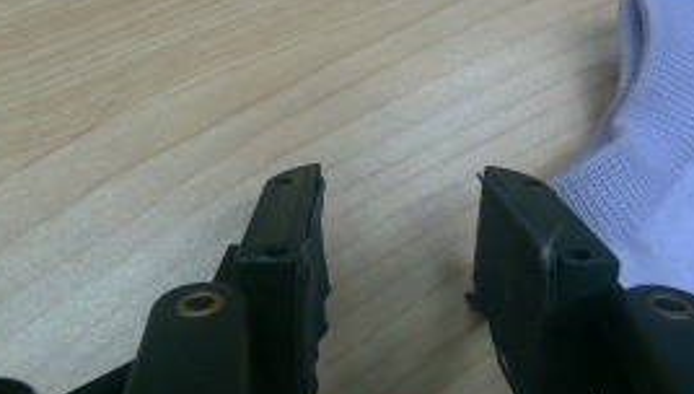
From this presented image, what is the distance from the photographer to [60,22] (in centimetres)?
13.6

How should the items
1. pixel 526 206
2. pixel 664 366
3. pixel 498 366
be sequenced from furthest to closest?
pixel 498 366
pixel 526 206
pixel 664 366

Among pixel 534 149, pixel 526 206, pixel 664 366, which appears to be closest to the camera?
pixel 664 366

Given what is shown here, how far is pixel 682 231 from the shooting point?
0.12m

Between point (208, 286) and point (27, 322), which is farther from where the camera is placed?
point (27, 322)

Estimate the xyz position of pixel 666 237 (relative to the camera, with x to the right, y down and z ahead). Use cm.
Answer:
(6.6, 0.8, 11.6)

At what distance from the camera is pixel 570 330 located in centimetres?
7.3

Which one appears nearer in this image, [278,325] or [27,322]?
[278,325]

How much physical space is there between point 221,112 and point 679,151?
10.0 centimetres

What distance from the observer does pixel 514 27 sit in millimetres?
140

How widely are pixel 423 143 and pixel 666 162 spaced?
0.168ft

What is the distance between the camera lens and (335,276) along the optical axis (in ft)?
0.37

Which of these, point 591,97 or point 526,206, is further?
point 591,97

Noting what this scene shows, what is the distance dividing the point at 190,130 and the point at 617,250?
0.09m

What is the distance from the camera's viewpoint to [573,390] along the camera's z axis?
0.245 feet

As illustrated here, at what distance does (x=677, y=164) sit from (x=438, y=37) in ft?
0.20

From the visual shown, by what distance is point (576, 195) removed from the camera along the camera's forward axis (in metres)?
0.10

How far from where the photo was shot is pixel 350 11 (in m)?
0.14

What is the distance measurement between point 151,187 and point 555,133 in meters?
0.09

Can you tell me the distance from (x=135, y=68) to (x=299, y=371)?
3.45 inches

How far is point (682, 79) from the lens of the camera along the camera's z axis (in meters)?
0.12

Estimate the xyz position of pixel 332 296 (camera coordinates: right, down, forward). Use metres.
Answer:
(-0.003, 0.019, 0.110)

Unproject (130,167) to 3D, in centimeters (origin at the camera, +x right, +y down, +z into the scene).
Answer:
(-4.6, -0.6, 12.0)
